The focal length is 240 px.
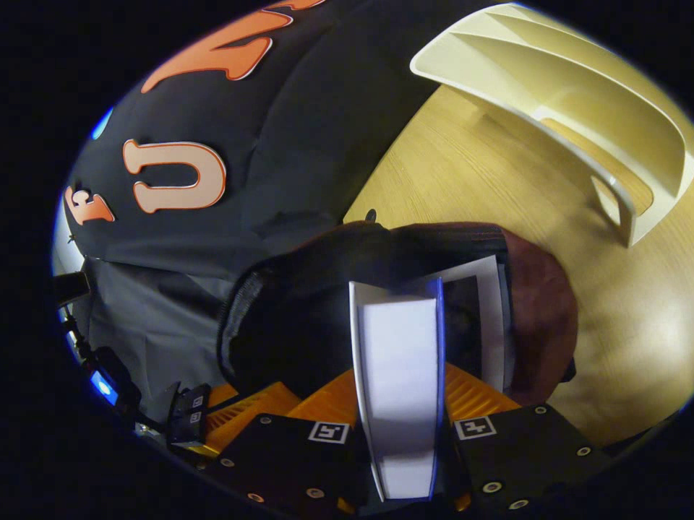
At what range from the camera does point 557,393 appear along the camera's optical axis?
0.412 ft

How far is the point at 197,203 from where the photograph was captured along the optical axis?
0.51 metres

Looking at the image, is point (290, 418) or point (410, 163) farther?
point (410, 163)

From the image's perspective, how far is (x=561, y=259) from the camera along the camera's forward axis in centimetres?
16.4

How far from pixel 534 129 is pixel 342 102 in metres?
0.40

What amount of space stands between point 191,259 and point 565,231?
0.95 meters

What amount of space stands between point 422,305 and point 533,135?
17.2cm

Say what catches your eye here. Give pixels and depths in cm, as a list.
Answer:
- book (398, 375): 7.8 cm

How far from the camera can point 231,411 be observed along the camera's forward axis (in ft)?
0.27

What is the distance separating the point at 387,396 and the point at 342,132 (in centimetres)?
52.8

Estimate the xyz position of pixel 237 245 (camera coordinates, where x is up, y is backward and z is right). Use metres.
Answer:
(0.055, -0.732, -0.376)

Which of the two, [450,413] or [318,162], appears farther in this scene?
[318,162]

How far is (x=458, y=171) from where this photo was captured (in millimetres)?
316

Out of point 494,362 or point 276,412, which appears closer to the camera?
point 276,412

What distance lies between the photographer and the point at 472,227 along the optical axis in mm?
216

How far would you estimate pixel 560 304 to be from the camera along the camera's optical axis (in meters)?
0.14

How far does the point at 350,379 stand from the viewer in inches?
4.48

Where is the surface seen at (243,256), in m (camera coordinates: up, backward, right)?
(0.015, -0.760, -0.362)
